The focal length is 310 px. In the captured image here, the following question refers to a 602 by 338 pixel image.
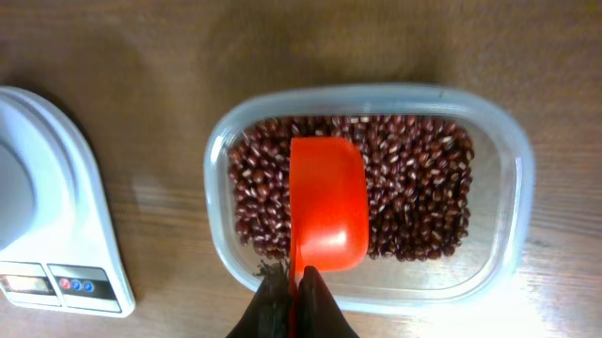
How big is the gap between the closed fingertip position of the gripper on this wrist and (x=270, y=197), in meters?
0.088

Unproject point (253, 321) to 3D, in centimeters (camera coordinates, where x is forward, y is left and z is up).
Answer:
(6.0, 0.9, -3.0)

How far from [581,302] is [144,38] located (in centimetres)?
37.6

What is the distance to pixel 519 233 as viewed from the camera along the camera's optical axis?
0.142 m

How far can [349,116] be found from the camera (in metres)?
0.172

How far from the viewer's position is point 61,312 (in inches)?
13.29

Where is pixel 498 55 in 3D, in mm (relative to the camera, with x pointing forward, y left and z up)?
(188, -124, 70)

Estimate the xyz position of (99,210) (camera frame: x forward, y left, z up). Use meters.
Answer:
(0.264, 0.173, -0.037)

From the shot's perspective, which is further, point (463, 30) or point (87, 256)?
point (87, 256)

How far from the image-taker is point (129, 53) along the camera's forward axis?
0.787ft

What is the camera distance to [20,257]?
295mm

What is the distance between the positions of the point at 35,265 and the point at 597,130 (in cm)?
47.0

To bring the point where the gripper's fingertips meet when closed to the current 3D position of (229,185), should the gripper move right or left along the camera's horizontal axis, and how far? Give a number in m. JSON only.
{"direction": "left", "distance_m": 0.039}

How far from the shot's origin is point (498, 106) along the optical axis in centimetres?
19.5

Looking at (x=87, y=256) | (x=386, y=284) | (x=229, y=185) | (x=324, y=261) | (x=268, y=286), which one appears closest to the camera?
(x=268, y=286)

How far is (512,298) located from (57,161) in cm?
36.3

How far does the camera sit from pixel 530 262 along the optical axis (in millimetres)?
215

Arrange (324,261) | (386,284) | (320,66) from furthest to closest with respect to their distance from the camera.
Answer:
(386,284)
(320,66)
(324,261)

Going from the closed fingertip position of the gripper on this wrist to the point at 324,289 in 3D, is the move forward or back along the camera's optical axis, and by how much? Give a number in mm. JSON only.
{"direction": "back", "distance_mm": 20}

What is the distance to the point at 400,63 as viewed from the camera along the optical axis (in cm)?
20.1

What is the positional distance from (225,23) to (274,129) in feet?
0.340

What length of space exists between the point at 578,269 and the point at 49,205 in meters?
0.403

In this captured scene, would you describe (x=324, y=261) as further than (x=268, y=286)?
Yes

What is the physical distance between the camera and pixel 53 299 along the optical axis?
310mm

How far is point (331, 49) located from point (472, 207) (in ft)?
0.442

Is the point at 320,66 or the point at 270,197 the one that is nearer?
the point at 270,197

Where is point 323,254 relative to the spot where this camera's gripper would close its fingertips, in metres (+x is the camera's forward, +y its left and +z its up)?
(0.011, -0.009, 0.005)
